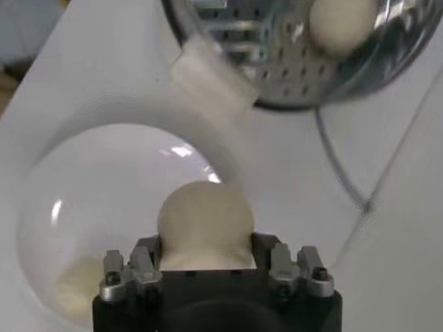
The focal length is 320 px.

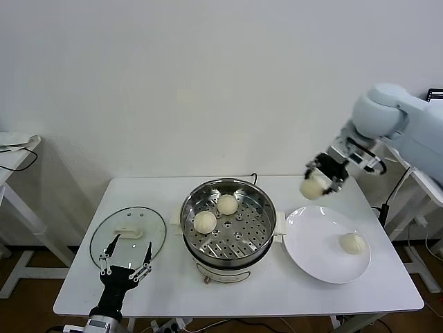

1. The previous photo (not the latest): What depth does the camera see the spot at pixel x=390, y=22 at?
Approx. 37.0cm
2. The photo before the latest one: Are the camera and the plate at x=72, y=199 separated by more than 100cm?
No
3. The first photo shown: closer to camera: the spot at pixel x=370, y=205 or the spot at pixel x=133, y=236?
The spot at pixel x=133, y=236
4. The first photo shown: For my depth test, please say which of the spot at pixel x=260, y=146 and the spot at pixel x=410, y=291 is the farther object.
The spot at pixel x=410, y=291
